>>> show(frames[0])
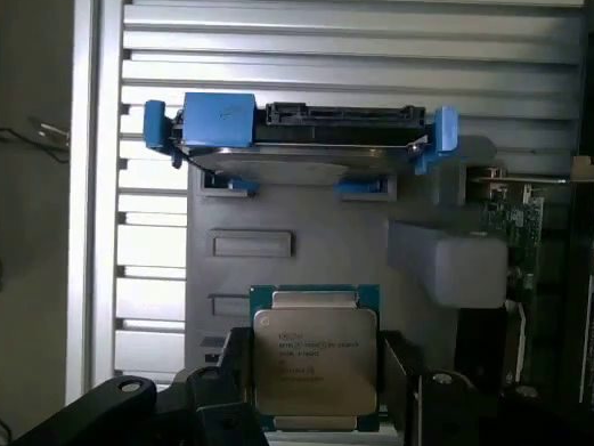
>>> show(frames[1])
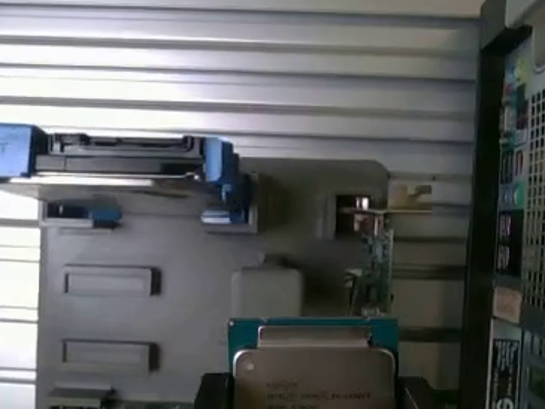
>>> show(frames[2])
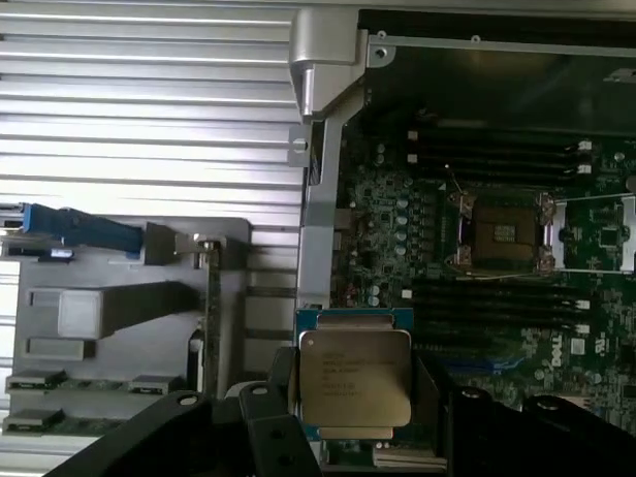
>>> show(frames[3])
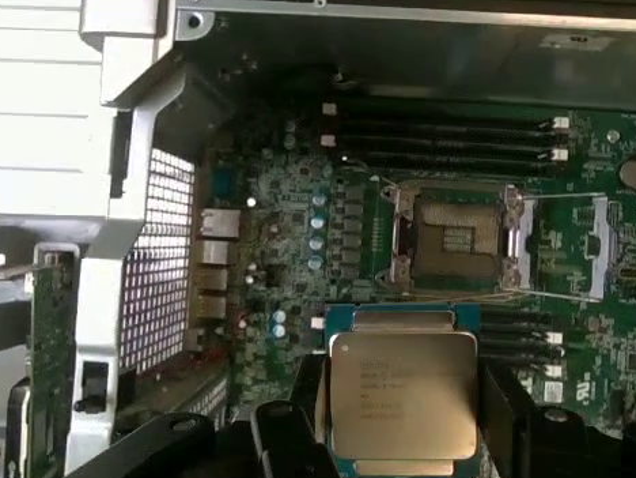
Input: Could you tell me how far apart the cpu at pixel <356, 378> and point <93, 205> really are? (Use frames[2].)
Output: The real-world distance between the cpu at pixel <356, 378> and point <93, 205> is approximately 0.355 metres.
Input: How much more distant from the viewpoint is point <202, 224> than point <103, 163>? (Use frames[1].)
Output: Subtracting the depth of point <103, 163> from that of point <202, 224> gives 0.147 metres.
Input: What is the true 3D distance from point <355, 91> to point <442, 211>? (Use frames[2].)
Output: Taking depth into account, point <355, 91> and point <442, 211> are 0.169 metres apart.
